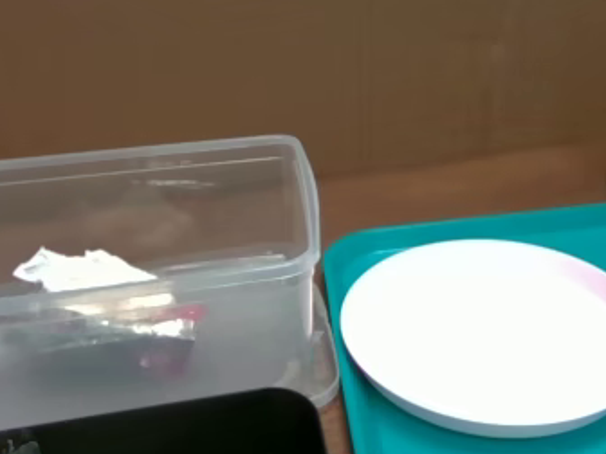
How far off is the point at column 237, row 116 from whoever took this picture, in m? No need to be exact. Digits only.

0.59

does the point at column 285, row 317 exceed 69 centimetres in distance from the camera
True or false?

False

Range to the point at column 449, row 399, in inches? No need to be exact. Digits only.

13

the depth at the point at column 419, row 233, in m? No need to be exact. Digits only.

0.48

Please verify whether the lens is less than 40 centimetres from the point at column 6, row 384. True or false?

True

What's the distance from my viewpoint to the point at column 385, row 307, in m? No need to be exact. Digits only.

0.39

